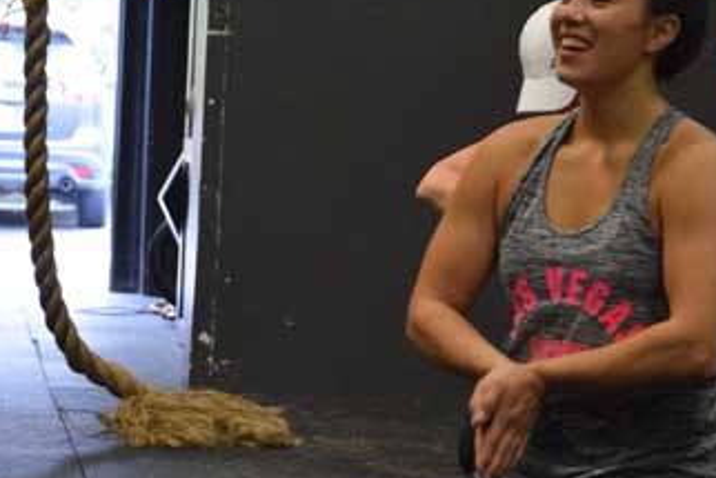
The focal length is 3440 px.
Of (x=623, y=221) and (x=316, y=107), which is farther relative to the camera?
(x=316, y=107)

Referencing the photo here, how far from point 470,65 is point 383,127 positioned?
0.26 metres

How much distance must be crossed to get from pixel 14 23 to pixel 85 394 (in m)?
11.4

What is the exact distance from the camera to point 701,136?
3.95m

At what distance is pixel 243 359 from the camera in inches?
324

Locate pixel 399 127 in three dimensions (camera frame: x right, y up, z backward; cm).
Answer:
(10, 27, -829)

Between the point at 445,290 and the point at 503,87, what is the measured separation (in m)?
4.21

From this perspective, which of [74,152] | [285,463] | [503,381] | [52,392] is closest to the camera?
[503,381]

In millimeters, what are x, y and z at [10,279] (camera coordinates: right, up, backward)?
(-1333, -153, -13133)

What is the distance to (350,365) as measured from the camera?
8298 millimetres

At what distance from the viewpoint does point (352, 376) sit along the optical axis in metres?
8.30

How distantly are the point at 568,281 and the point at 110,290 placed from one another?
905cm

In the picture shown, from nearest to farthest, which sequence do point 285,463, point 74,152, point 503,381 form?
point 503,381, point 285,463, point 74,152

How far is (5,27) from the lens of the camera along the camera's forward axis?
8117 millimetres

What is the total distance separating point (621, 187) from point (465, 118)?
171 inches

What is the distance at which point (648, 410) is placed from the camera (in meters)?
3.98

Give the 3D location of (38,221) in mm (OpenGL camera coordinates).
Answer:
(-641, 36, -6892)

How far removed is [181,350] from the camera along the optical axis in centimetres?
970

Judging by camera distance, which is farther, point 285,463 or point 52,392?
point 52,392

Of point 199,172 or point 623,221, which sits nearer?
point 623,221

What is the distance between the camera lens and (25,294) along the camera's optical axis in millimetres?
12148

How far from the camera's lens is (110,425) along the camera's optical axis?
281 inches

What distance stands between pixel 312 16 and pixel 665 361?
4.51 m
